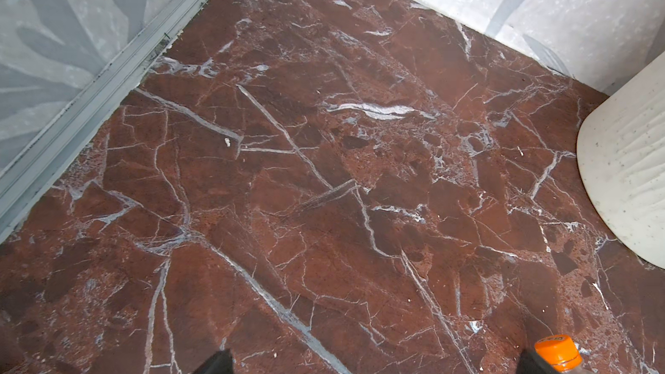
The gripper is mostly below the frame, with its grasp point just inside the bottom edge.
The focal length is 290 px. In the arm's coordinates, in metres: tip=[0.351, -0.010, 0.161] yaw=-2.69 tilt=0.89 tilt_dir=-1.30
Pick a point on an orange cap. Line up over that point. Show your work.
Orange cap: pixel (557, 351)
Where the gripper would land: (328, 350)
Gap right in the image: about 0.180 m
Gap up in the image: about -0.002 m
Image right, in the arm's axes = (cos(yaw), sin(yaw)) = (cos(-2.69), sin(-2.69)) = (-0.900, -0.436)
Image up, in the arm's axes = (-sin(yaw), cos(yaw)) = (0.436, -0.900)
Move = gap right * image right + gap up * image up = 0.180 * (-0.900, -0.436) + (-0.002) * (0.436, -0.900) = (-0.163, -0.077) m
New position = tip + move = (0.351, -0.010) + (-0.163, -0.077) = (0.188, -0.087) m
Distance to move = sqrt((-0.163)^2 + (-0.077)^2) = 0.180 m
Already lined up (within 0.02 m)? 0.180 >= 0.02, so no
